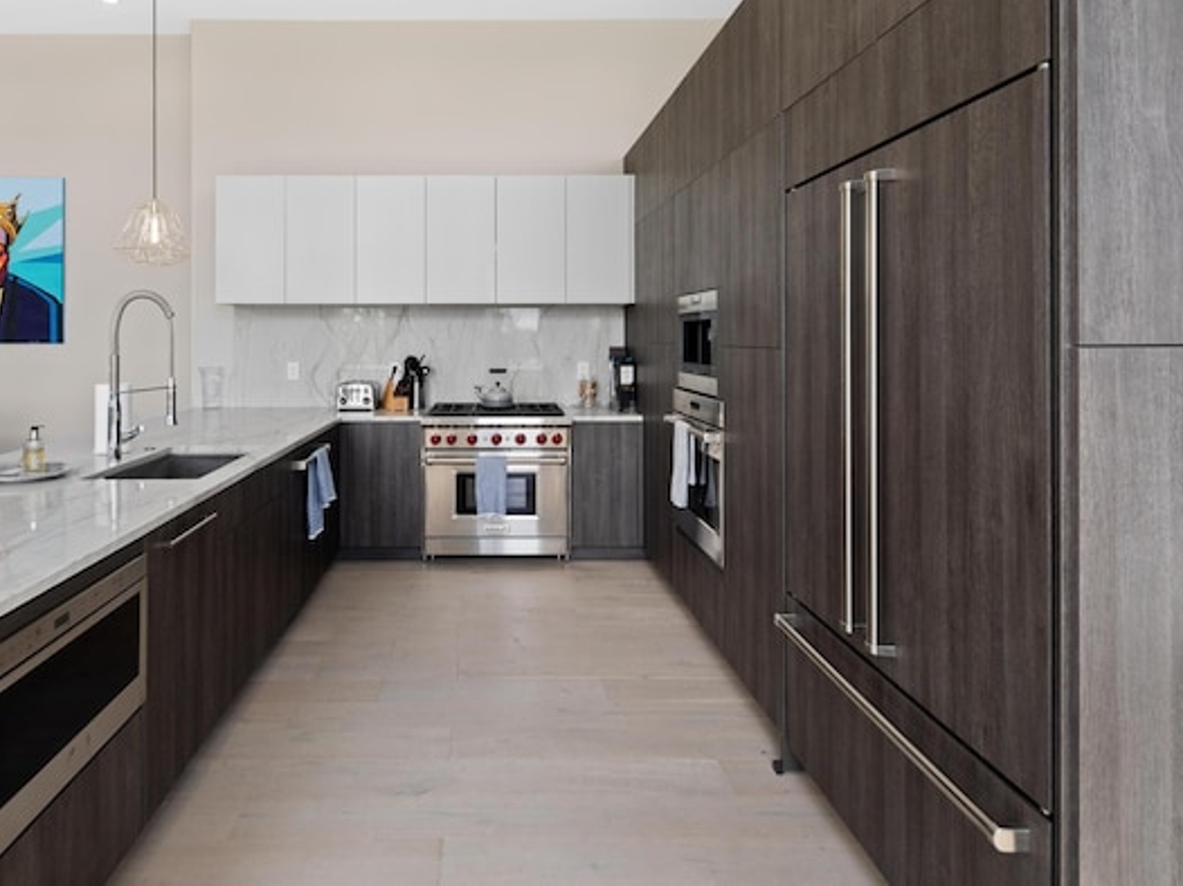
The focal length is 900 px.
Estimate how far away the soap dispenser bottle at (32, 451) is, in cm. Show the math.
Opposite edges: (33, 424), (33, 473)
Actual size: about 14.5 cm
Apparent size = 473 - 424 = 49 px
Depth = focal length * actual size / apparent size = 900 * 14.5 / 49 = 266.3 cm
